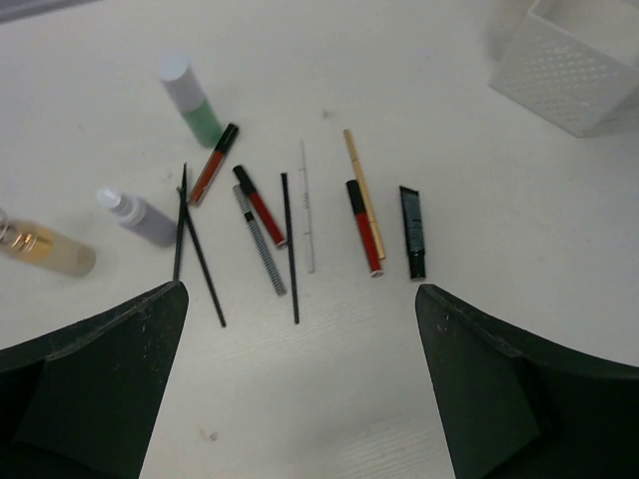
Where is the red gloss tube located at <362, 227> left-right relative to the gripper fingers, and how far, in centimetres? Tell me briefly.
Should be 5 centimetres right.
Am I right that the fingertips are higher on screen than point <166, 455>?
Yep.
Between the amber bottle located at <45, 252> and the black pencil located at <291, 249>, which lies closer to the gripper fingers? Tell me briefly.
Closest is the black pencil.
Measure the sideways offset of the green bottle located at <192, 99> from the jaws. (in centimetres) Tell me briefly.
It's 11 centimetres left.
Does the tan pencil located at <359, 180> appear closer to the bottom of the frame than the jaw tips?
Nope.
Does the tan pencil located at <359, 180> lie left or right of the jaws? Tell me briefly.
That's right.
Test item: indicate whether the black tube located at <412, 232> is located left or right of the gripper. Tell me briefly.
I'd say right.
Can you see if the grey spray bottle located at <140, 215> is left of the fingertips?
Yep
